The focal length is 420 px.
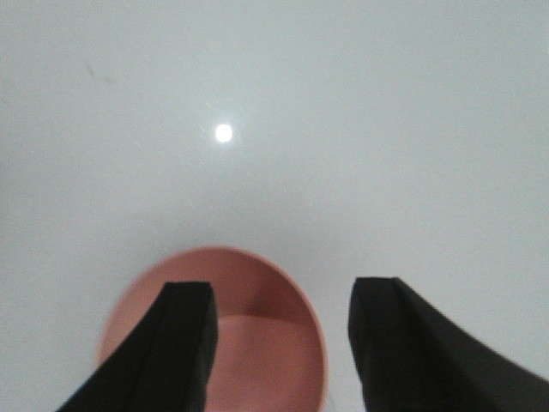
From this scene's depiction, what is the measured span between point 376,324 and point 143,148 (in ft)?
0.967

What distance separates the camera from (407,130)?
359mm

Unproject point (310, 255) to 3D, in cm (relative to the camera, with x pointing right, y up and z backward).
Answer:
(2.9, -4.5, -32.0)

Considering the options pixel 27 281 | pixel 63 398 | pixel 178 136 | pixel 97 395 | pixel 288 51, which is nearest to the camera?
pixel 97 395

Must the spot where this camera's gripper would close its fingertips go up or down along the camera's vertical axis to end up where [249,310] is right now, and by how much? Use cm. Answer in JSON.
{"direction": "down", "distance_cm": 4.7}

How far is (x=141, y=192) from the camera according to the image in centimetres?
34.1

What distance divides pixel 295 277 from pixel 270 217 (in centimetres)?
5.0

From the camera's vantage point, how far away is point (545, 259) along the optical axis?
317mm

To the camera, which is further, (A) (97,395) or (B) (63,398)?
(B) (63,398)

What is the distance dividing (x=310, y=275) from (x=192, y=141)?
0.149 meters

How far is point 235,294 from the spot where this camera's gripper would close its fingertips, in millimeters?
178

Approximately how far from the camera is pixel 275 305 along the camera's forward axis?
0.917 feet

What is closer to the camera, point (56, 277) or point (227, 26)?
point (56, 277)

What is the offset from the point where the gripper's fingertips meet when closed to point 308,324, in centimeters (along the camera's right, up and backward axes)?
(1.9, -4.7, -14.3)

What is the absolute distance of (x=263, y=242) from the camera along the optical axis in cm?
32.4

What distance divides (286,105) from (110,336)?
228 mm

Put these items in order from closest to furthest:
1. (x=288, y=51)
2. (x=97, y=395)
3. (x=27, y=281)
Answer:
(x=97, y=395), (x=27, y=281), (x=288, y=51)

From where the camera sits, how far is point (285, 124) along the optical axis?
363mm

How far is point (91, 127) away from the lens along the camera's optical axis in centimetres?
36.4

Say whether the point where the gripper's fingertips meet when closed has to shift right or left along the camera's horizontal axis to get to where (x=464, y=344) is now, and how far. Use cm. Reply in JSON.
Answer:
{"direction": "right", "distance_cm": 3.4}

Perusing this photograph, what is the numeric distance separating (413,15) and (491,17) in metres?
0.072

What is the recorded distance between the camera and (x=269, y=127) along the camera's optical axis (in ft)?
1.188

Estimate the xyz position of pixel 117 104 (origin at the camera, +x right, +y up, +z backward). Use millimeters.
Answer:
(-136, 81, -373)

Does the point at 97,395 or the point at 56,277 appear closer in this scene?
the point at 97,395

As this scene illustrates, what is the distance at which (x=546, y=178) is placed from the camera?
0.341m

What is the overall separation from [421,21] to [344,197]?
19.5 centimetres

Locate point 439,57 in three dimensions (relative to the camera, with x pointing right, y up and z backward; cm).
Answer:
(15.1, 12.5, -38.5)
